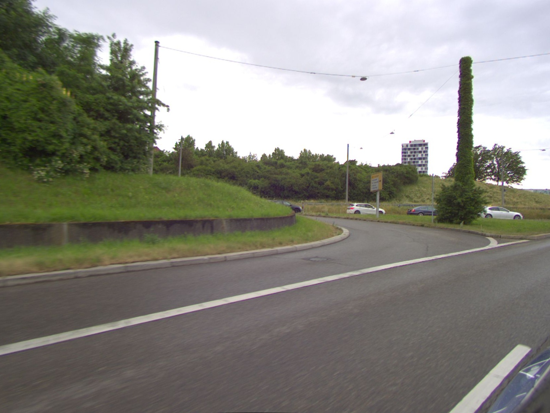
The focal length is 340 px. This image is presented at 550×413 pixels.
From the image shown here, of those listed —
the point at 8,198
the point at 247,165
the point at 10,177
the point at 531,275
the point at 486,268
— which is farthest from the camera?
the point at 247,165

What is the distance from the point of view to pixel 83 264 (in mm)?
6852

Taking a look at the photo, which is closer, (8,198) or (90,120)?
(8,198)

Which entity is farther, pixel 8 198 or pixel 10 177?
pixel 10 177

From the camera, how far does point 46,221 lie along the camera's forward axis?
328 inches

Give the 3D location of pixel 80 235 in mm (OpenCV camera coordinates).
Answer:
(-5066, 720, 8614)

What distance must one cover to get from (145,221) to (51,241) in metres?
2.46

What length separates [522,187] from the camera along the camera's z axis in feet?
253

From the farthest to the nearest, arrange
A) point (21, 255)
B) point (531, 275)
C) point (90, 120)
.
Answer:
point (90, 120) > point (531, 275) > point (21, 255)

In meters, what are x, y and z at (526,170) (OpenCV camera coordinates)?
(57.01, -7.88, 81.04)

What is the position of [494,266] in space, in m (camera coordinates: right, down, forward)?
(5.31, 1.41, 8.61)

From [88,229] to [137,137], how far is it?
264 inches

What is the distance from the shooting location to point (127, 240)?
902 cm

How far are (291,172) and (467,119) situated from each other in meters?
41.7

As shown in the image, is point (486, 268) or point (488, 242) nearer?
point (486, 268)

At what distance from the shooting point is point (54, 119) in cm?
1126

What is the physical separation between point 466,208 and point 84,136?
23.3 meters

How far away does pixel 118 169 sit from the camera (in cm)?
1403

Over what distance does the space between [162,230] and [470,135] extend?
23573mm

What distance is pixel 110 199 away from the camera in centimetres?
1135

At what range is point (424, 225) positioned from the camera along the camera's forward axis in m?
23.8

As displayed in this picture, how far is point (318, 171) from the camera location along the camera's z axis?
70.7 m

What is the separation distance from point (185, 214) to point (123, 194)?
258cm
